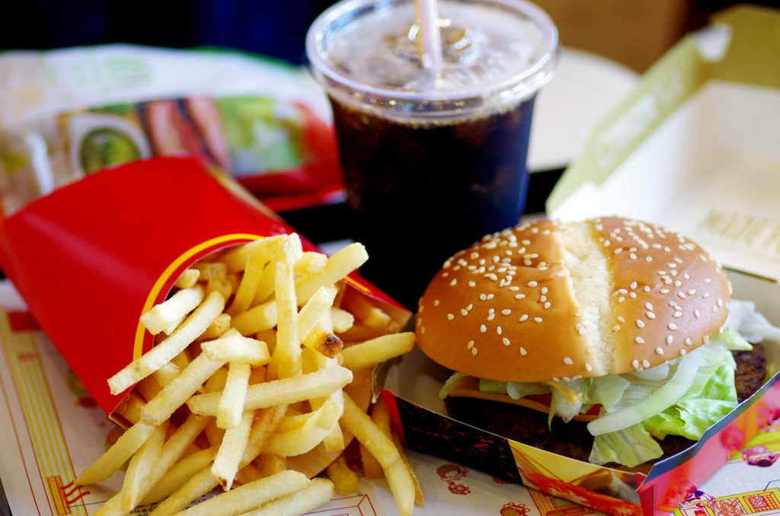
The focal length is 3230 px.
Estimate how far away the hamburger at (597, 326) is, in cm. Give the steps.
Edges: (415, 337), (779, 337)
True size ≈ 12.7 cm
Size in the image = 779 - 415 = 364 px
Depth = focal length × true size / size in the image = 3230 × 12.7 / 364 = 112.7 cm
